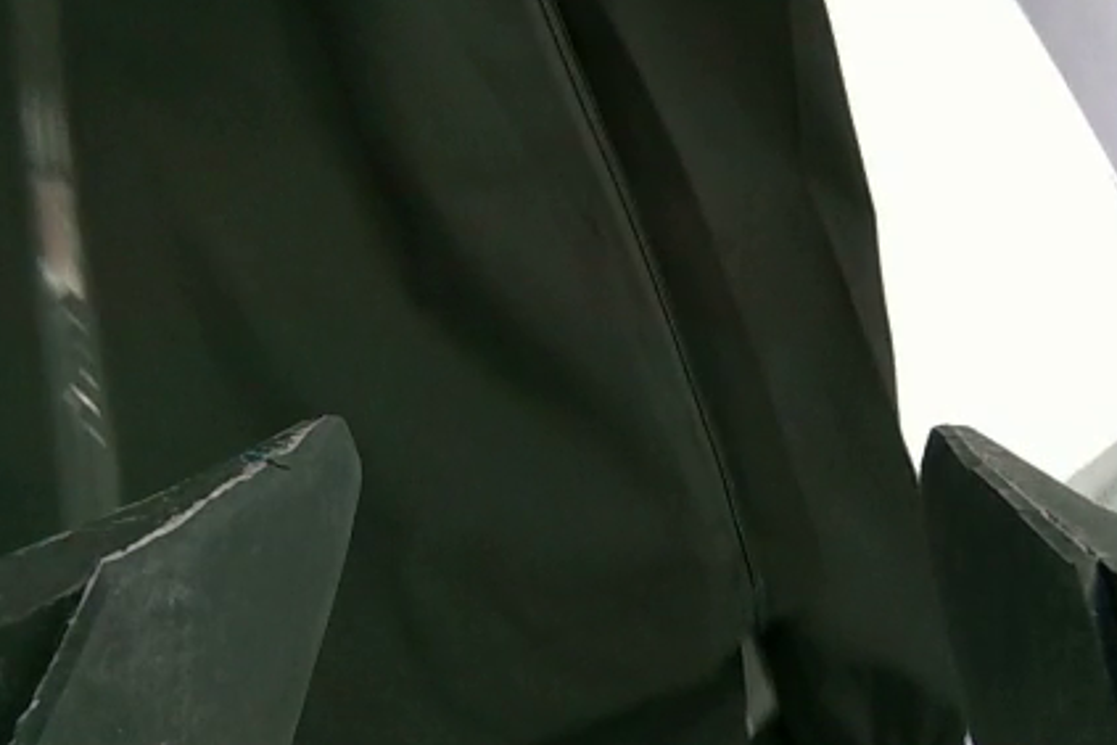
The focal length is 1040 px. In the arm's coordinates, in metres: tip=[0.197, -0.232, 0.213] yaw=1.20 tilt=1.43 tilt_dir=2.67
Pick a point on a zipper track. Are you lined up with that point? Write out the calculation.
Zipper track: at (595, 122)
Going straight down, the gripper lands at: (276, 658)
Offset right in the image ≈ 0.050 m
Offset up in the image ≈ 0.162 m
Image right, in the arm's axes = (cos(yaw), sin(yaw)) = (cos(1.20), sin(1.20)) = (0.362, 0.932)
Image up, in the arm's axes = (-sin(yaw), cos(yaw)) = (-0.932, 0.362)
Move = offset right · image right + offset up · image up = 0.050 · (0.362, 0.932) + 0.162 · (-0.932, 0.362) = (-0.133, 0.105) m
Target = tip + move = (0.197, -0.232) + (-0.133, 0.105) = (0.064, -0.127) m
Length of the move = √((-0.133)² + 0.105²) = 0.169 m
Lined up (within 0.02 m)? 0.169 ≥ 0.02, so no
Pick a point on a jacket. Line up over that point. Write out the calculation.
Jacket: at (431, 43)
Going straight down, the gripper lands at: (276, 658)
Offset right in the image ≈ -0.004 m
Offset up in the image ≈ 0.173 m
Image right, in the arm's axes = (cos(yaw), sin(yaw)) = (cos(1.20), sin(1.20)) = (0.362, 0.932)
Image up, in the arm's axes = (-sin(yaw), cos(yaw)) = (-0.932, 0.362)
Move = offset right · image right + offset up · image up = -0.004 · (0.362, 0.932) + 0.173 · (-0.932, 0.362) = (-0.163, 0.059) m
Target = tip + move = (0.197, -0.232) + (-0.163, 0.059) = (0.034, -0.173) m
Length of the move = √((-0.163)² + 0.059²) = 0.173 m
Lined up to begin with (within 0.02 m)? 0.173 ≥ 0.02, so no
